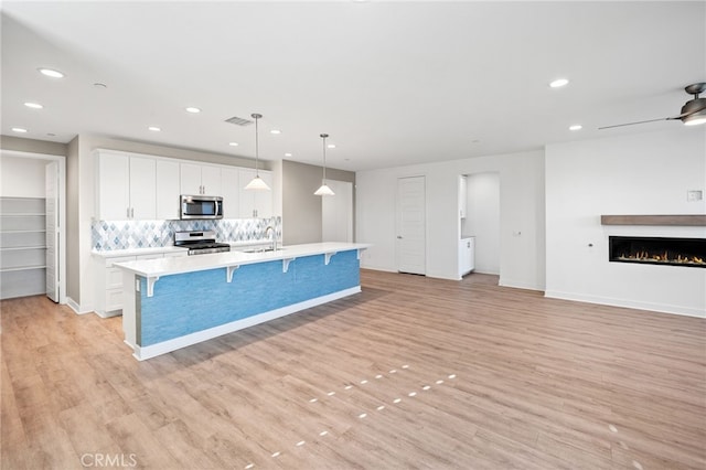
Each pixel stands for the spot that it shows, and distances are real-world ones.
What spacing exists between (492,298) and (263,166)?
17.4ft

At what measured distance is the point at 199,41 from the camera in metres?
2.30

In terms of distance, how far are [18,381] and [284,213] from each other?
15.5ft

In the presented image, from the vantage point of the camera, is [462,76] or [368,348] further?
[368,348]

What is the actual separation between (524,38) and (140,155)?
5362 mm

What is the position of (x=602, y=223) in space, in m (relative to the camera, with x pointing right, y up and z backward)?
(3.98, 0.18, -5.20)

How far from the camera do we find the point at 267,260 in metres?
4.30

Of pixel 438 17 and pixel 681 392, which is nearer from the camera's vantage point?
pixel 438 17

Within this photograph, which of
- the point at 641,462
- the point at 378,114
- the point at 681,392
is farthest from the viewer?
the point at 378,114

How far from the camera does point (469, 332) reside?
158 inches

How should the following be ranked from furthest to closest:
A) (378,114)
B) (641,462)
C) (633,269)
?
1. (633,269)
2. (378,114)
3. (641,462)

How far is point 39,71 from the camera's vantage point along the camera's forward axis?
108 inches

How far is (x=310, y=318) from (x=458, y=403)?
99.8 inches

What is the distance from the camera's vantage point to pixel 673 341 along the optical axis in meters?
3.70

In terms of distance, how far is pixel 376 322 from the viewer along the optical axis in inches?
173

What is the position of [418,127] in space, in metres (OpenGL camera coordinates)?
(0.93, 1.52, -4.60)

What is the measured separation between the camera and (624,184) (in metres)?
5.08

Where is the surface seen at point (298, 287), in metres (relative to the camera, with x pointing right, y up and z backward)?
(-0.83, -0.79, -4.94)

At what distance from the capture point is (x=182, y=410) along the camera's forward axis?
240 cm

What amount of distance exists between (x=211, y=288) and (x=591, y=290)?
5846mm

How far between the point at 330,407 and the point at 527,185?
571cm

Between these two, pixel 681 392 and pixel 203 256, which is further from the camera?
pixel 203 256

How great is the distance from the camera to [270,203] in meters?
6.99
